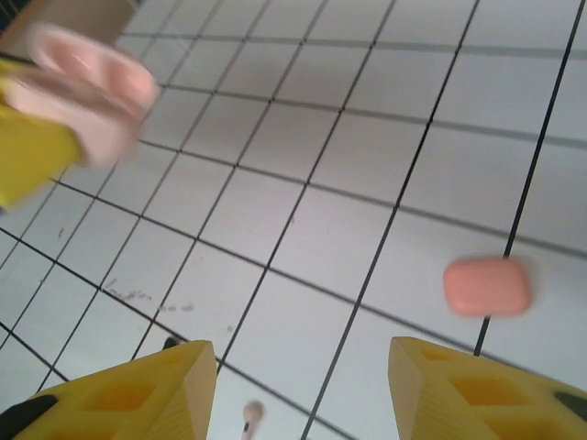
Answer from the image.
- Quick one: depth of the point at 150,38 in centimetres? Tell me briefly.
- The point at 150,38 has a depth from the camera of 63.1 cm.
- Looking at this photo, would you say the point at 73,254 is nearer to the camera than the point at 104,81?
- no
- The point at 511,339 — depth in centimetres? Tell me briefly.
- Measured from the camera, the point at 511,339 is 27.2 cm away.
